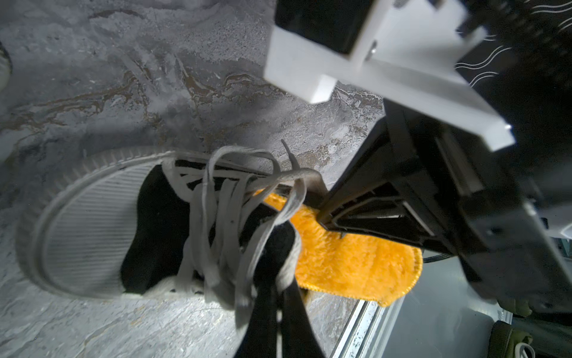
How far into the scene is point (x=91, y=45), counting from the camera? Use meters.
It's about 0.159 meters away.
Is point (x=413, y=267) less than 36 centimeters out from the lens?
yes
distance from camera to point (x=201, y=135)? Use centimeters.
Roughly 19.5 centimeters.
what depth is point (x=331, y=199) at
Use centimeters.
Roughly 13.6 centimeters from the viewpoint.
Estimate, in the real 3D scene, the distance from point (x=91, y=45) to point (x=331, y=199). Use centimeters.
My estimate is 21.8 centimeters.
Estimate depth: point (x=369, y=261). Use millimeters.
I'd say 165 millimeters.
